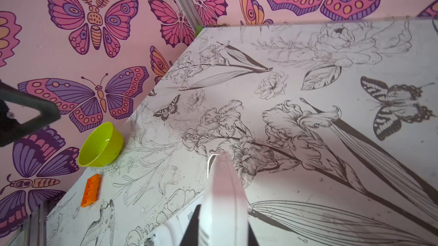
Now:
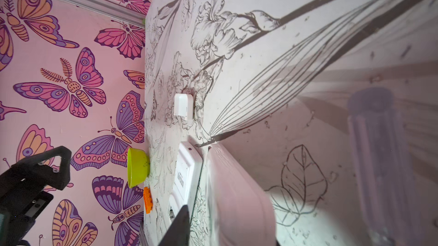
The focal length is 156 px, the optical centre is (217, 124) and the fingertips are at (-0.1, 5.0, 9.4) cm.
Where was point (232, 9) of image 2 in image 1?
[325, 140]
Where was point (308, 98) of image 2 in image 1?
out of view
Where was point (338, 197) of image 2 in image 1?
out of view
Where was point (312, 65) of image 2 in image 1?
[384, 244]
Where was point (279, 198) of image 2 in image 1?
out of view
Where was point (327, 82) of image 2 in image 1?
out of view
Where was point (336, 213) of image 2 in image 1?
out of view
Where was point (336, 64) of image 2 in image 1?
out of view
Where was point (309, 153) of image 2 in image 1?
out of view
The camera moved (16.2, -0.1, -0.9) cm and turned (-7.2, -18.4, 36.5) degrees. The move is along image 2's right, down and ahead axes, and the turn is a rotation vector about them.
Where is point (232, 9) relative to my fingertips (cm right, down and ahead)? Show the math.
In image 1: (325, 140)
Lens distortion: small
Without the rotation = (325, 140) rotated by (7.2, 18.4, -36.5) degrees = (400, 10)
Parallax in x = 400 - 232 = 168 px
Pixels from centre = 400 - 217 = 183 px
Depth = (focal length * move right - pixels from centre * move ahead) / parallax = (156 * 16.2 - 183 * (-0.9)) / 168 = (2527.2 - (-164.7)) / 168 = 2691.9 / 168 = 16.0 cm
Right of the camera: about 1.6 cm
Down from the camera: about -11.1 cm
From the fingertips = (right, down, depth) - fingertips = (1.6, -11.1, 16.0) - (-0.1, 5.0, 9.4) = (1.7, -16.1, 6.6) cm
Between the fingers? no
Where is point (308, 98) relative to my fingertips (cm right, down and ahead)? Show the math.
In image 1: out of view, so can't triangulate
Depth by eye: about 9.9 cm
Right of the camera = (x - centre x) * depth / focal length = (308 - 217) * 9.9 / 156 = 5.8 cm
Down from the camera = (y - centre y) * depth / focal length = (98 - 124) * 9.9 / 156 = -1.7 cm
From the fingertips = (right, down, depth) - fingertips = (5.8, -1.7, 9.9) - (-0.1, 5.0, 9.4) = (5.9, -6.7, 0.5) cm
Between the fingers? no
